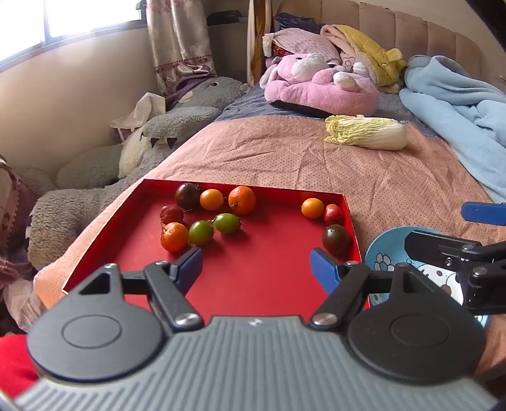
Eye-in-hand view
1. Is the tangerine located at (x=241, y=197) narrow enough to grasp if the fingers open to 8 centimeters? Yes or no?
yes
2. If the red tray located at (x=257, y=270) stays put, which way does the grey plush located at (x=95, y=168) go to reach it, right or left?
right
3. Look at the blue cartoon dish located at (x=385, y=251). Is the grey plush farther from the camera than that, or closer?
farther
4. Which side of the image would the grey plush move toward on its way to the tangerine, the left or the right?
right
5. The blue cartoon dish located at (x=385, y=251): which way does the grey plush have to move to get there, right or left?
right
6. The grey plush is fixed in place. Closer to the camera or farther from it: which way does the tangerine have to go to reach it?
farther
7. In the image, is the grey plush down or up with respect to the blue cartoon dish located at (x=385, y=251)?
up
8. To get the red tray located at (x=257, y=270) over to the grey plush, would it have to move closer to the camera or farther from the camera?
farther
